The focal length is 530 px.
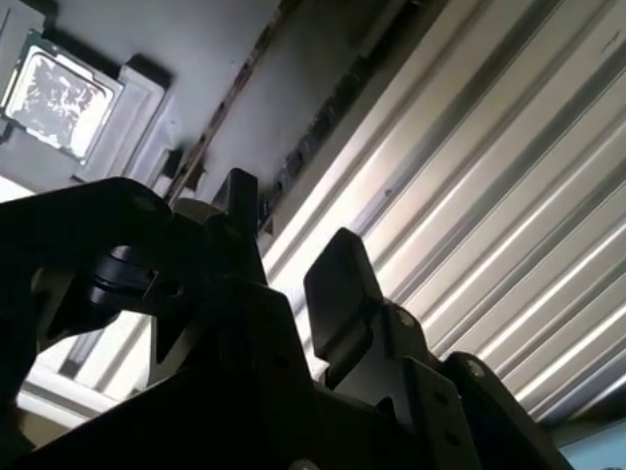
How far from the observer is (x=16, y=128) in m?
0.201

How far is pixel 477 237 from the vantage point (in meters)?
0.255

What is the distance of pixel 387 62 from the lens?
18.5cm

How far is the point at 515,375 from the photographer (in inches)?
11.76

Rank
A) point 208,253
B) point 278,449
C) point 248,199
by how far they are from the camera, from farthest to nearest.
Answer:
point 248,199
point 208,253
point 278,449

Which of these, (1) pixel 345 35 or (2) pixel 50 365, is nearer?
(1) pixel 345 35

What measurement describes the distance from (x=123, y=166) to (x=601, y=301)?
24.1cm

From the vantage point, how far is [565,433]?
0.311m

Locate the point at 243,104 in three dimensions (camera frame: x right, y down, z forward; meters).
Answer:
(-0.028, -0.051, 0.207)

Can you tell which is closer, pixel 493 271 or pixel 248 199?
pixel 248 199

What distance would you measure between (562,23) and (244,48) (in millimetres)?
123

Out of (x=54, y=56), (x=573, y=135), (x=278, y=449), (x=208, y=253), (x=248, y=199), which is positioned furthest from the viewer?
(x=573, y=135)

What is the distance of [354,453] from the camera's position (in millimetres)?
78

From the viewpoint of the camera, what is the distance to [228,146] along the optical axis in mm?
214

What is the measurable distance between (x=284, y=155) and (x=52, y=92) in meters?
0.092

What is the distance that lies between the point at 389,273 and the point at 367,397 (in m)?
0.159

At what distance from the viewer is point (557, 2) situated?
208mm

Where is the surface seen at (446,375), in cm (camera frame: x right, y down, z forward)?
(2.8, 3.0, 11.3)

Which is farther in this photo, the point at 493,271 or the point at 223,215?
the point at 493,271

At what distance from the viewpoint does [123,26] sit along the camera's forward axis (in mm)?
190

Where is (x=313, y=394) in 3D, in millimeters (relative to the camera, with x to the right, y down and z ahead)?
(0, 23, 77)

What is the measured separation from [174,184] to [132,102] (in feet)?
0.116

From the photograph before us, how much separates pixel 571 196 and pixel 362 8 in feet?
0.427
